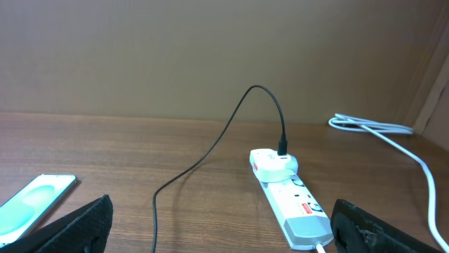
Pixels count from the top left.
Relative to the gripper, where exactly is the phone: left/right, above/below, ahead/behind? 27.8 cm left, 16.7 cm down, 16.4 cm forward
